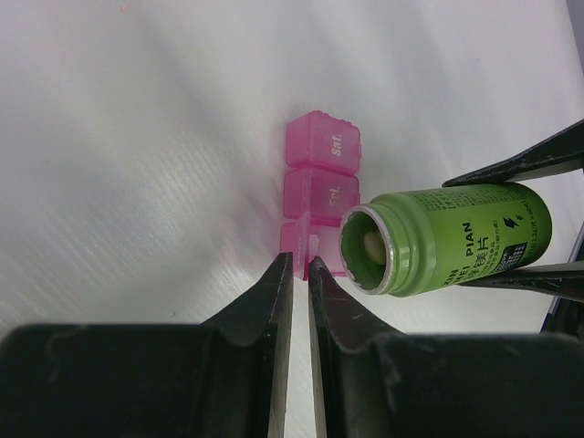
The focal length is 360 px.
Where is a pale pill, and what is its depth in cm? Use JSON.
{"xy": [372, 245], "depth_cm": 16.8}
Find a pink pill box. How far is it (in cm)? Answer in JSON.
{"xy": [321, 169], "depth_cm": 18.5}
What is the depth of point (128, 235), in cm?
14.9
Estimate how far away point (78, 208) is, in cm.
13.9
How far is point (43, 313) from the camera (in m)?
0.131
